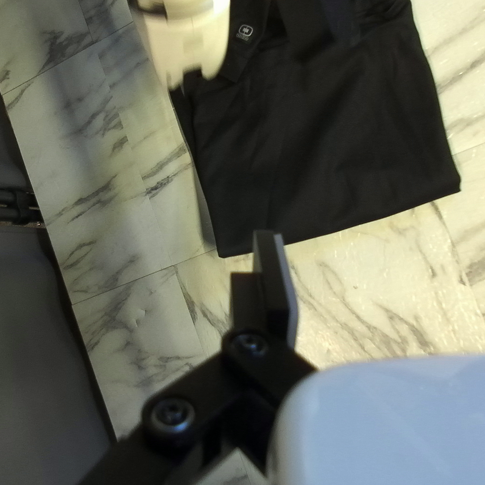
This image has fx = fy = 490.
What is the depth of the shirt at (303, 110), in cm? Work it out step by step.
Actual size ≈ 27.7 cm
Opposite edges: (188, 145), (431, 72)
Size in the image = sqrt((431 - 188)^2 + (145 - 72)^2) = 254 px
Depth = focal length * actual size / size in the image = 490 * 27.7 / 254 = 53.4 cm
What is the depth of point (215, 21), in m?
0.325
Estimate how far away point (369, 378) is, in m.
0.074
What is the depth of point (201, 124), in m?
0.578
